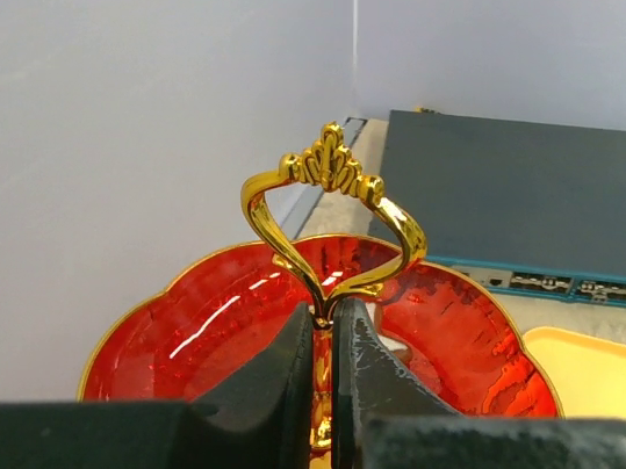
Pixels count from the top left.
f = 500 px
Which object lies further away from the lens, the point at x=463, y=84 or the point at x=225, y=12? point at x=463, y=84
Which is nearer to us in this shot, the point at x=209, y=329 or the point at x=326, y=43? point at x=209, y=329
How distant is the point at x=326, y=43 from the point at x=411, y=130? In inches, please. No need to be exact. 6
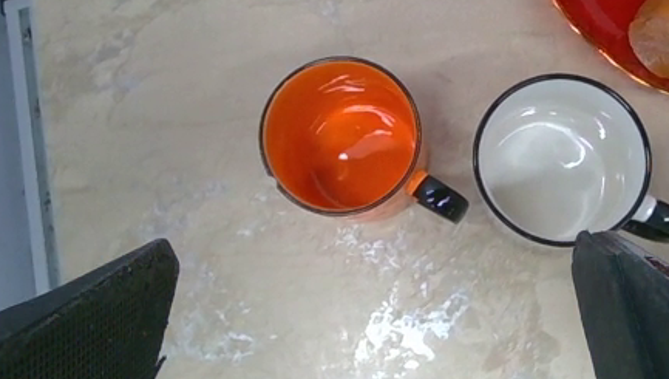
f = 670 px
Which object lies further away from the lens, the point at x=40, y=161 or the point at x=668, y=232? point at x=40, y=161
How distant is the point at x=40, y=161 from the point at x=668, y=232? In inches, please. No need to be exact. 17
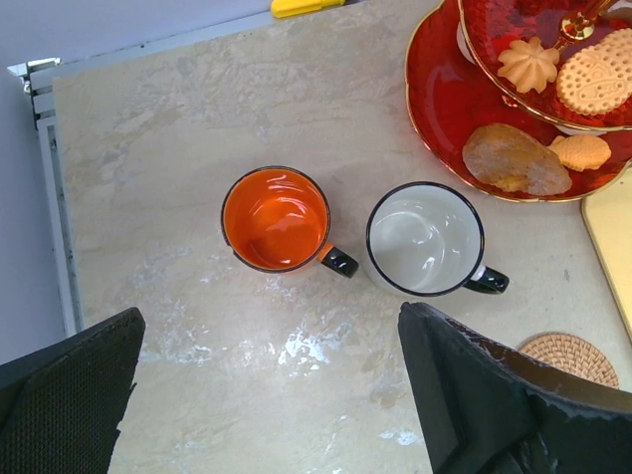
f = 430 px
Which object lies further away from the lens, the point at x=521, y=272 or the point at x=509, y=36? point at x=521, y=272
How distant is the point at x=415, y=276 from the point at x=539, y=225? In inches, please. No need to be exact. 5
